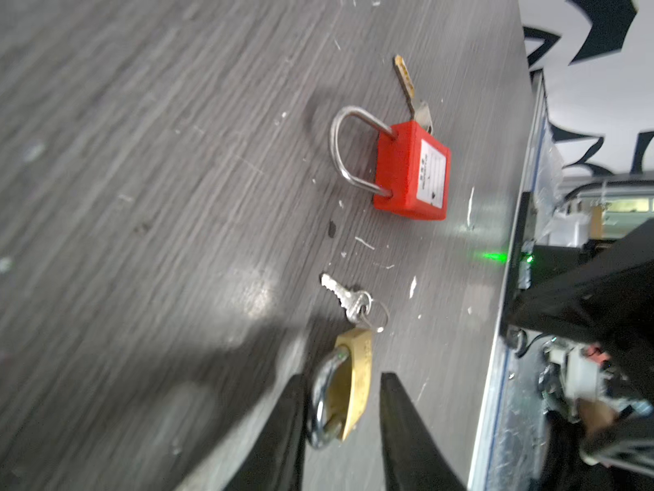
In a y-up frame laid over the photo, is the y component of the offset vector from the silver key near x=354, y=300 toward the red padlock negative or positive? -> Positive
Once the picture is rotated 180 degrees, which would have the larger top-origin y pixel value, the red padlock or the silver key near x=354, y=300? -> The red padlock
